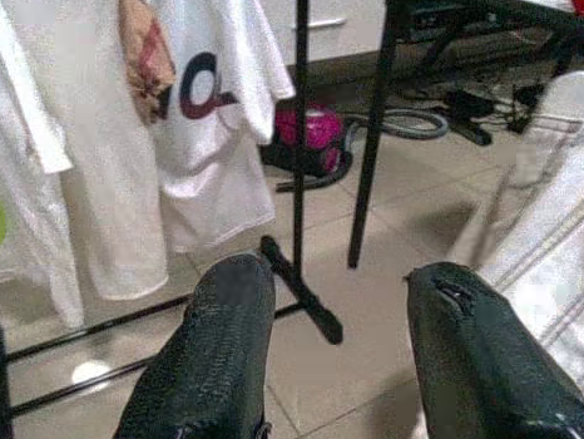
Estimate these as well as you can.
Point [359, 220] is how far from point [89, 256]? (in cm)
About 59.6 cm, straight-line.
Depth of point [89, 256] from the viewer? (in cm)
That's 83.0 cm.
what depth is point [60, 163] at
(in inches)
Roughly 23.2 in.
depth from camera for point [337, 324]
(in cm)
Around 108.9 cm.
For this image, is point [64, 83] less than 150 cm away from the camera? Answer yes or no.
yes
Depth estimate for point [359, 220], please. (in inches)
It's 46.1 in away.
